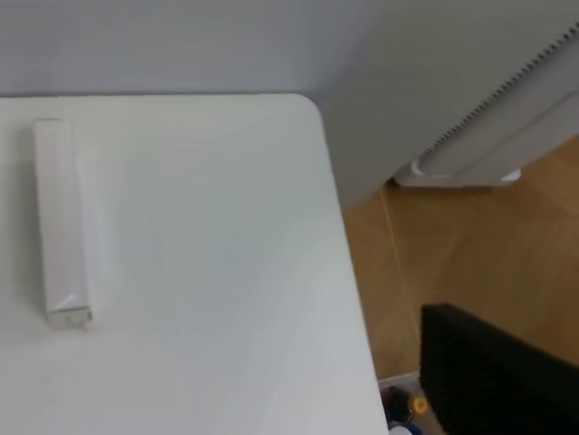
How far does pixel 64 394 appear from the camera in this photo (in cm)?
40.6

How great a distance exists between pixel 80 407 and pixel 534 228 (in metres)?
1.35

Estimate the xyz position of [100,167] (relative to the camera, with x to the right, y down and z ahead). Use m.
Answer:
(-0.164, -0.044, 0.476)

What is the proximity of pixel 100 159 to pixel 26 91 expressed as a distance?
86 mm

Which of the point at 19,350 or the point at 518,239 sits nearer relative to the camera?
the point at 19,350

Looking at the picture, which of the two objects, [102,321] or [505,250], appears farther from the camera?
[505,250]

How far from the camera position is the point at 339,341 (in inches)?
17.96

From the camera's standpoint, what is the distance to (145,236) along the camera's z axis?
1.509ft

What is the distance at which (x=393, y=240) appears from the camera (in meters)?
1.39

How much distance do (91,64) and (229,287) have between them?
21.6 centimetres

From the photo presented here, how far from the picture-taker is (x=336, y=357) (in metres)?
0.45

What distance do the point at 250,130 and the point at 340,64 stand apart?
0.11m

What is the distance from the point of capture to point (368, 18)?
1.508 ft

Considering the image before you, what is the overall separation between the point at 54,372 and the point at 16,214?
0.433 ft

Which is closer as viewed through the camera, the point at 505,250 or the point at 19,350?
the point at 19,350

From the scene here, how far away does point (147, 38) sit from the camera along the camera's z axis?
1.420ft

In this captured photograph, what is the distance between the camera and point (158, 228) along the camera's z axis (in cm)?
46.4

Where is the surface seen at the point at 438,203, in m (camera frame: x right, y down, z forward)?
(0.386, -0.039, 1.452)

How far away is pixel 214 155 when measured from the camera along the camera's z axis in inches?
19.75

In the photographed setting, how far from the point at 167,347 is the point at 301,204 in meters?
0.17

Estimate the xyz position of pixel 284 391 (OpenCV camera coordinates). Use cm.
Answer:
(-0.5, 13.5, 43.4)
